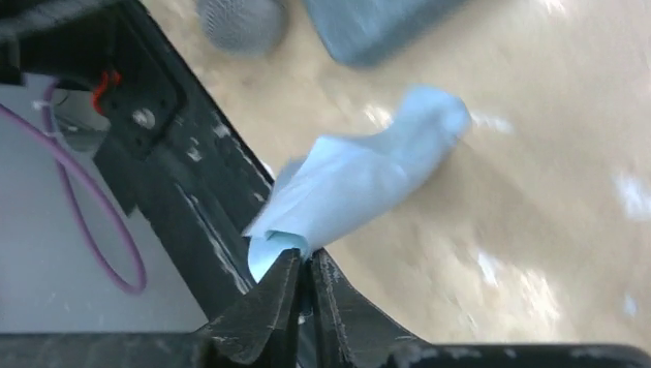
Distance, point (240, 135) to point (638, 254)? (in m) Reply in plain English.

In the real scene, point (240, 135) and point (638, 254) are separated by 0.230 m, point to point.

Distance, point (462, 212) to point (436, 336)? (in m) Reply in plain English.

In the real scene, point (462, 212) and point (436, 336) are separated by 0.070 m, point to point.

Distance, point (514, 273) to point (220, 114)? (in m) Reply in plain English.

In the real scene, point (514, 273) and point (220, 114) are separated by 0.208 m, point to point.

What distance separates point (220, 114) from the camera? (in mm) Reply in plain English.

The estimated depth of point (220, 114) from the camera is 309 mm.

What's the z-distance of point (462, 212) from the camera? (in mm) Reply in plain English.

In this image, the depth of point (462, 212) is roughly 230 mm.

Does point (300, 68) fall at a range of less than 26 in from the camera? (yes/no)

yes

